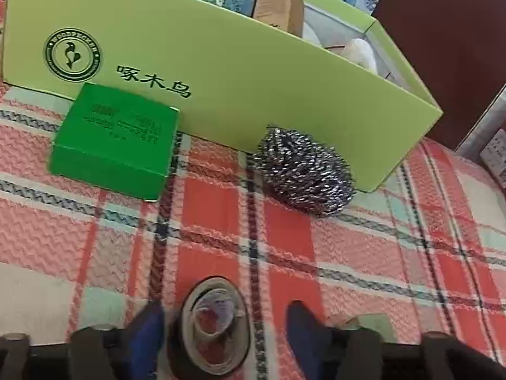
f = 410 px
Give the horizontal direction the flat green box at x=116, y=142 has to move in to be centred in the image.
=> Right.
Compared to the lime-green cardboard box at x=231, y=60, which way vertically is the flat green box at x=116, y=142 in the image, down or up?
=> Down.
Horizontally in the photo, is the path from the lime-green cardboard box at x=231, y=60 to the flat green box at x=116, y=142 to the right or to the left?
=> Left.
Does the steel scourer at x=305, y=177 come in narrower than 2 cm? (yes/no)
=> No.
